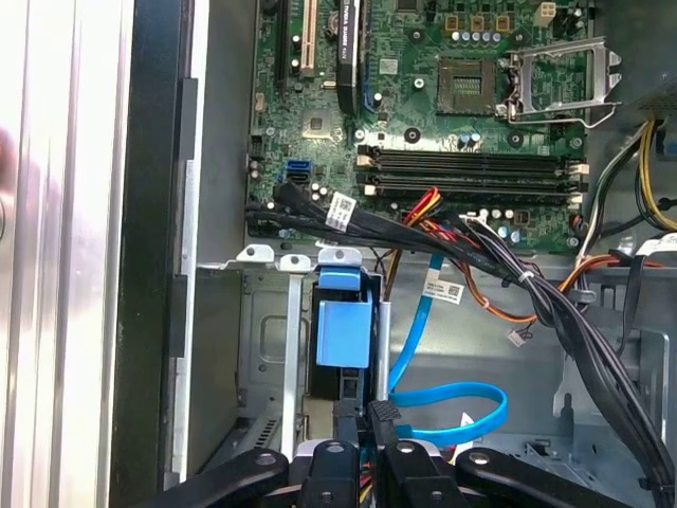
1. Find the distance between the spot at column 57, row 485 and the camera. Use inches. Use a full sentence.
The spot at column 57, row 485 has a depth from the camera of 13.3 in.
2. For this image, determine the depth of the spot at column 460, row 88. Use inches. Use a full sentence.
From the viewpoint of this photo, the spot at column 460, row 88 is 12.1 in away.
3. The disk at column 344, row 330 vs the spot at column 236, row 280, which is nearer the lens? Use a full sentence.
Between the disk at column 344, row 330 and the spot at column 236, row 280, the lens is nearest to the disk at column 344, row 330.
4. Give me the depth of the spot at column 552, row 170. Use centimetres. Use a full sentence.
The camera is separated from the spot at column 552, row 170 by 29.3 cm.
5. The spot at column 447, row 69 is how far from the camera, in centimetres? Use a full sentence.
In camera coordinates, the spot at column 447, row 69 has a depth of 30.6 cm.
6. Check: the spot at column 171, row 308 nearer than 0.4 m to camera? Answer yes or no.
yes
